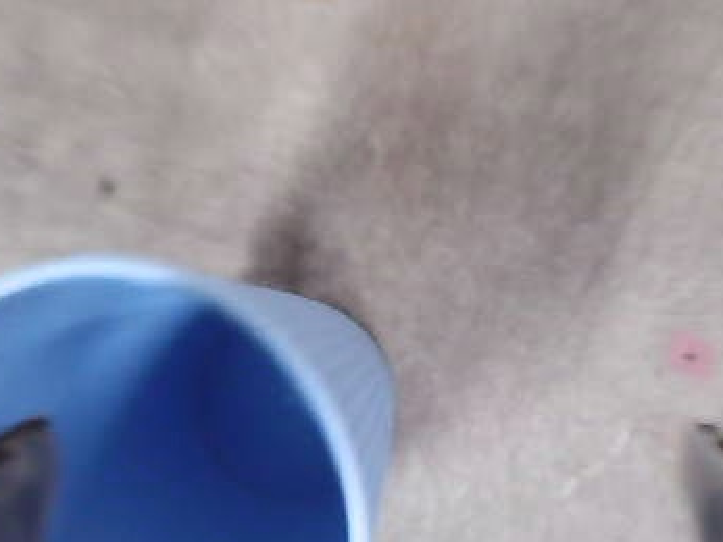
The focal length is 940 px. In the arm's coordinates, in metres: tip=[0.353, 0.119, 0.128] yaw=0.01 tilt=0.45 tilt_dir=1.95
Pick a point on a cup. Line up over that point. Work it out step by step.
Cup: at (219, 411)
Spot straight below the gripper: (454, 381)
Offset right in the image ≈ -0.061 m
Offset up in the image ≈ -0.009 m
Image right, in the arm's axes = (cos(yaw), sin(yaw)) = (cos(0.01), sin(0.01)) = (1.000, 0.010)
Image up, in the arm's axes = (-sin(yaw), cos(yaw)) = (-0.010, 1.000)
Move = offset right × image right + offset up × image up = -0.061 × (1.000, 0.010) + (-0.009) × (-0.010, 1.000) = (-0.061, -0.010) m
Goal = tip + move = (0.353, 0.119) + (-0.061, -0.010) = (0.292, 0.109) m
Length of the move = √((-0.061)² + (-0.010)²) = 0.062 m
Lined up before the move (within 0.02 m)? 0.062 ≥ 0.02, so no
